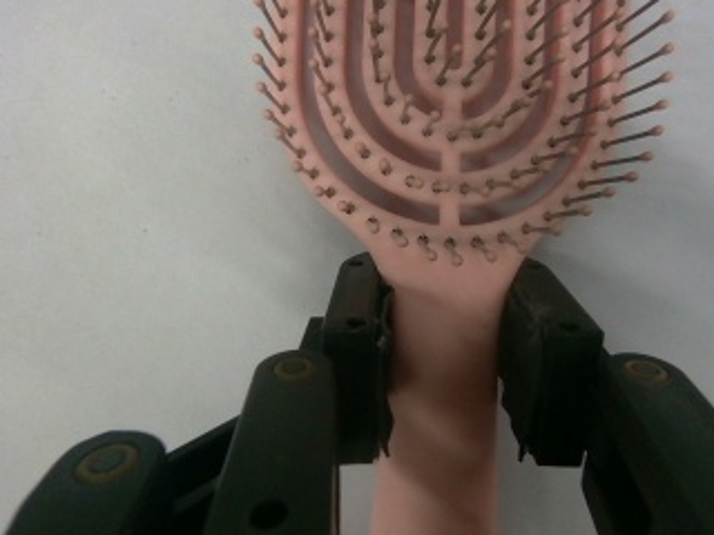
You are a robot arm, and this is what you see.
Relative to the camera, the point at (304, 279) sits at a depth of 110 mm.
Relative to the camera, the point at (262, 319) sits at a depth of 112 mm.
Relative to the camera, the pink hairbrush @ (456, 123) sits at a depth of 79 mm.
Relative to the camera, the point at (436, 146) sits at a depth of 80 mm.
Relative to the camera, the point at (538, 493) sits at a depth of 113 mm.
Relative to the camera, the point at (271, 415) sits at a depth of 61 mm.
